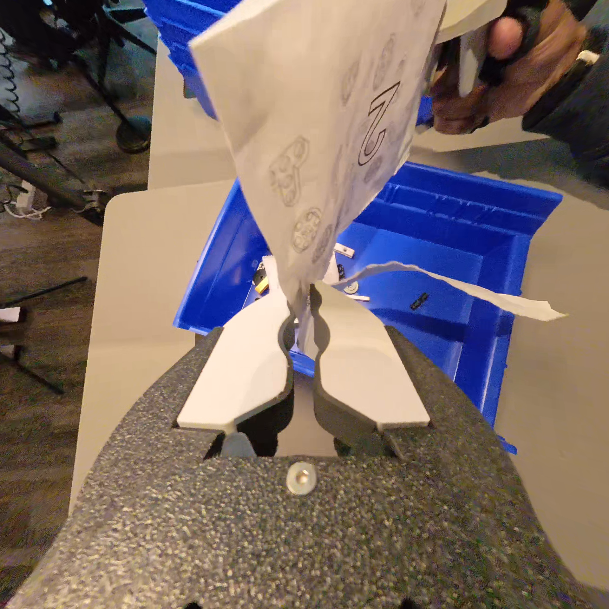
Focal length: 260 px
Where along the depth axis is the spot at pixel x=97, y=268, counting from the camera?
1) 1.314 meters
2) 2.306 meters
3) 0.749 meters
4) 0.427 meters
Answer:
1
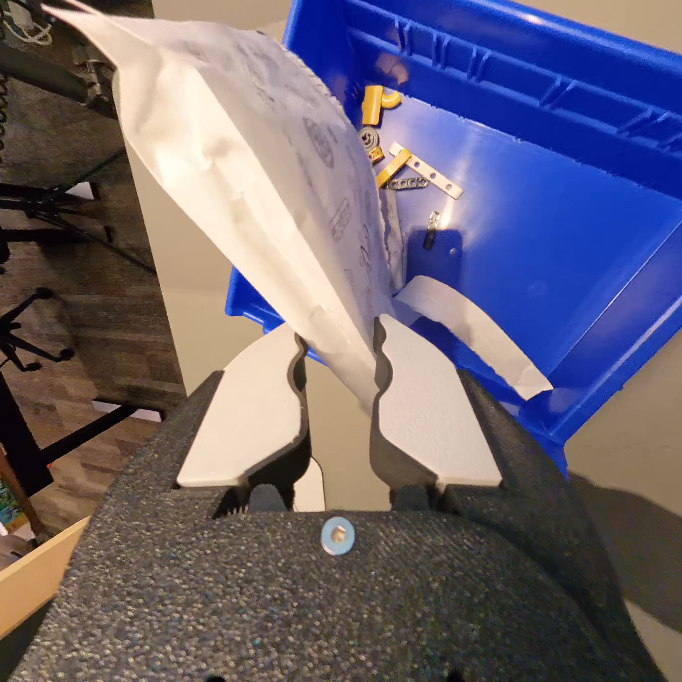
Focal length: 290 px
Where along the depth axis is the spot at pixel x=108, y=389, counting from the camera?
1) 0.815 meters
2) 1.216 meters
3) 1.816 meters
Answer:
3
